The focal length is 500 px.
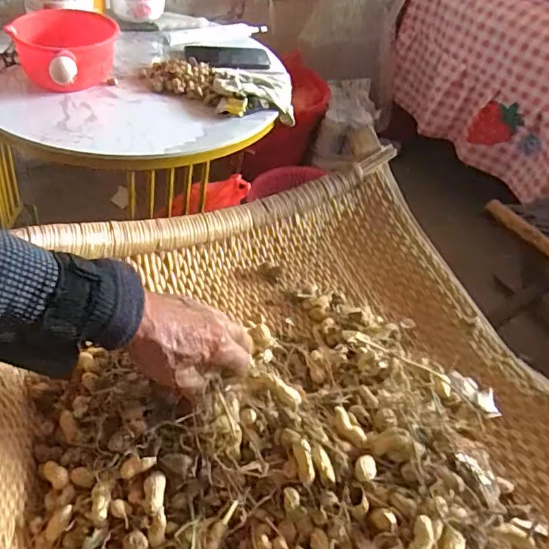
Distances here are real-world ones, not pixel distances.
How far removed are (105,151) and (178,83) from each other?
224 millimetres

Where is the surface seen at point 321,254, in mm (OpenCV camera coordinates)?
(63, -34, 775)

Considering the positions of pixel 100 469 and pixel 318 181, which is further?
pixel 318 181

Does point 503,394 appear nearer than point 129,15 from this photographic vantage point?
Yes

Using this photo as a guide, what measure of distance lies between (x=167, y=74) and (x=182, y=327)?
56.2cm

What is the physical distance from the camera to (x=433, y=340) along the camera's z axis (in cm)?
70.8

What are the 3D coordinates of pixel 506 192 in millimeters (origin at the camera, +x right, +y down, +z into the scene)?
(555, -216, 1366)

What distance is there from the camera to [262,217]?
754 millimetres

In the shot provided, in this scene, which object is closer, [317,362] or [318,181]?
[317,362]

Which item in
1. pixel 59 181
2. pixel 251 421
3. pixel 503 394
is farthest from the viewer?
pixel 59 181

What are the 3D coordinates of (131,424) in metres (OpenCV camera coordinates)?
(-0.136, 0.137, 0.478)

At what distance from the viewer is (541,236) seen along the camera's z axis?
95.6cm

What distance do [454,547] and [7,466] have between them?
0.372 m

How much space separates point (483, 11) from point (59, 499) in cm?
135.3

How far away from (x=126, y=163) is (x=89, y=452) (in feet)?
1.258

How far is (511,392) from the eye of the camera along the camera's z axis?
65.5cm

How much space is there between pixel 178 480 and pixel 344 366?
231 mm

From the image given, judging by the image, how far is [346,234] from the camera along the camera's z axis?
79.6 centimetres

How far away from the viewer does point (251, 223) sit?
0.741 m

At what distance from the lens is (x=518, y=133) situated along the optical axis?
4.214ft

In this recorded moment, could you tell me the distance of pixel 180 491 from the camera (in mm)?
473

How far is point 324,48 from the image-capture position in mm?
1404

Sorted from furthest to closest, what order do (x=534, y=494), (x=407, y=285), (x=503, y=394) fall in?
(x=407, y=285)
(x=503, y=394)
(x=534, y=494)
